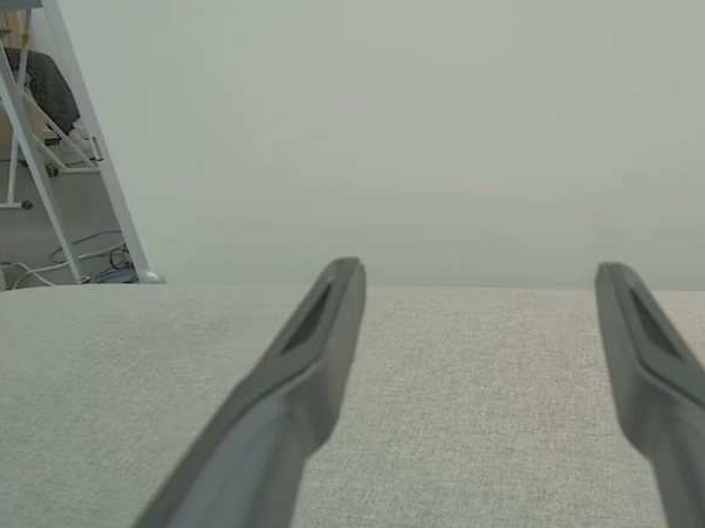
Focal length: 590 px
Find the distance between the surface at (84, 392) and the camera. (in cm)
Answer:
44.4 cm
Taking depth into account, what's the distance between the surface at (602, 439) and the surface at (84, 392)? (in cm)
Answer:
34.6 cm
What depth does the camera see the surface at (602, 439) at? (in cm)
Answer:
30.1 cm
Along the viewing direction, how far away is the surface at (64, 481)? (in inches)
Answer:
14.4 in
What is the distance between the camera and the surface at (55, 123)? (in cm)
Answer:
288.1 cm
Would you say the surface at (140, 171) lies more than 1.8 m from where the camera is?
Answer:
no
